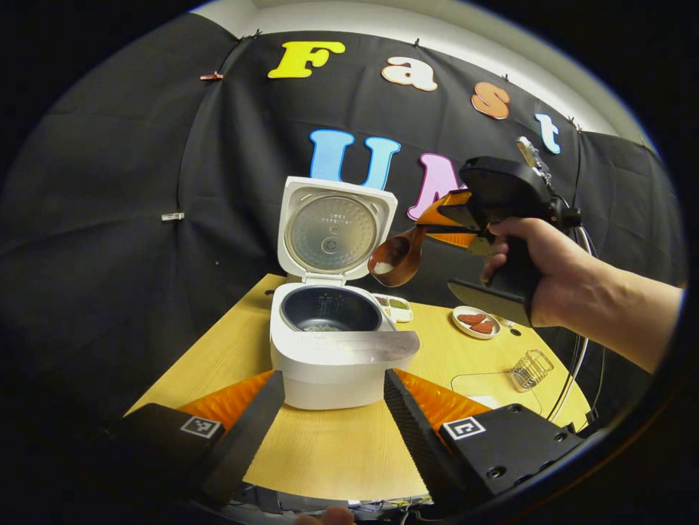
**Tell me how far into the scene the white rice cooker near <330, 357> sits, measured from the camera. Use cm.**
27.4 cm.

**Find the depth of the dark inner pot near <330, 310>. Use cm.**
54.7 cm.

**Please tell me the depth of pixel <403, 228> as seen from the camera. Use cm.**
85.2 cm.

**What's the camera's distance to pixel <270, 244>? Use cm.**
84.4 cm.

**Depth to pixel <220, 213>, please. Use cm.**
77.7 cm.

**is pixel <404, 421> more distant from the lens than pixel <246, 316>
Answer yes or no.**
No.

